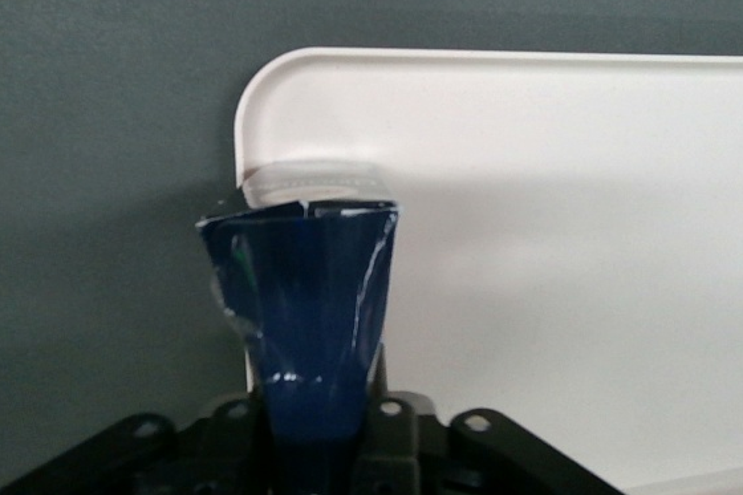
**The tray located at <587, 276>: how far above or below the gripper axis, as the wrist camera sees it (centimetres)?**
up by 0.3 centimeters

**Project the fingertip-to-tray located at <587, 276> vector onto the approach axis: how long is it?
A: 4.1 centimeters B: 7.4 centimeters**
B

**Which way is the tray located at <587, 276> from the gripper, left or right?
A: left B: right**
B

